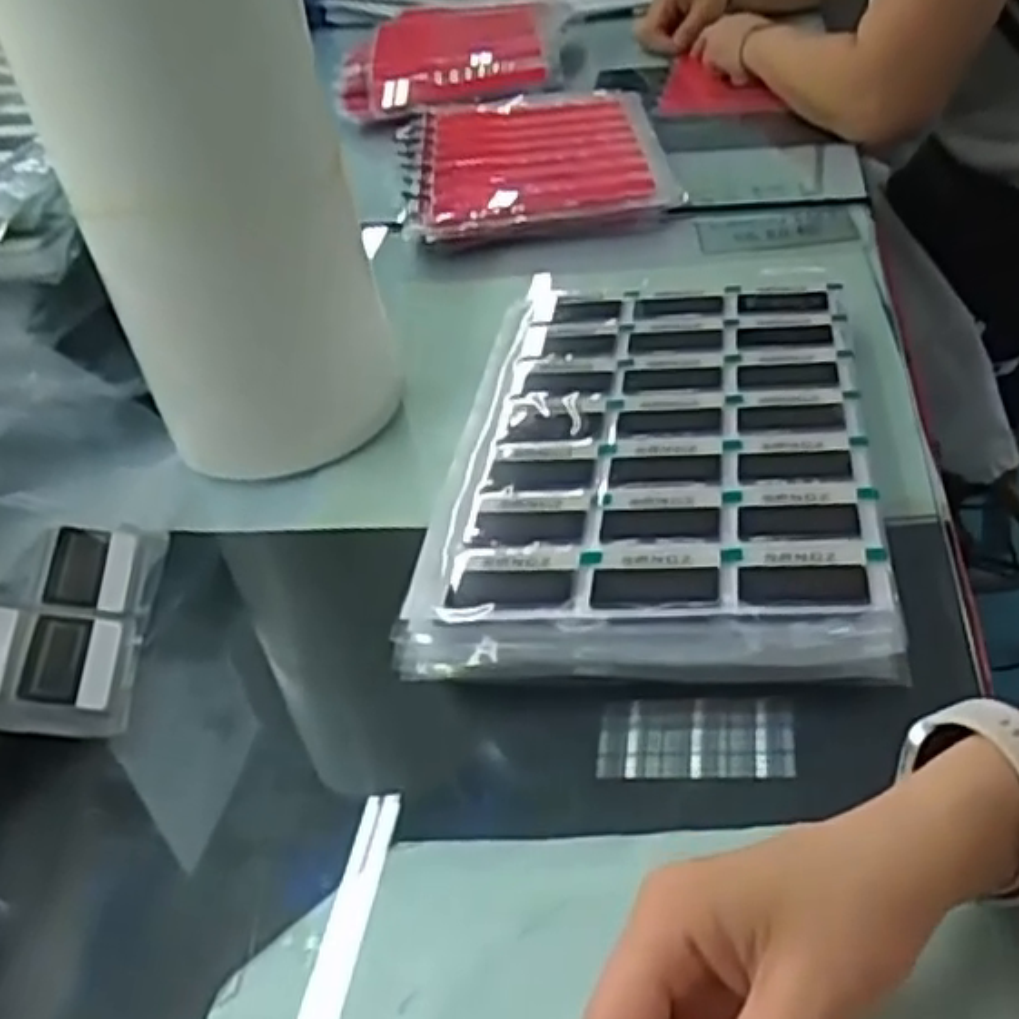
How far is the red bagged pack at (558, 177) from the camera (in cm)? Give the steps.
Edges: (402, 181), (661, 146)
True size ~ 21.9 cm
Apparent size = sqrt((661 - 402)**2 + (181 - 146)**2) = 261 px
Focal length ~ 1070 px
Distance from the camera = focal length * true size / apparent size = 1070 * 21.9 / 261 = 89.8 cm
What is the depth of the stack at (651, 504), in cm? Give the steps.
Edges: (394, 634), (906, 634)
True size ~ 26.1 cm
Apparent size = 906 - 394 = 512 px
Distance from the camera = focal length * true size / apparent size = 1070 * 26.1 / 512 = 54.5 cm
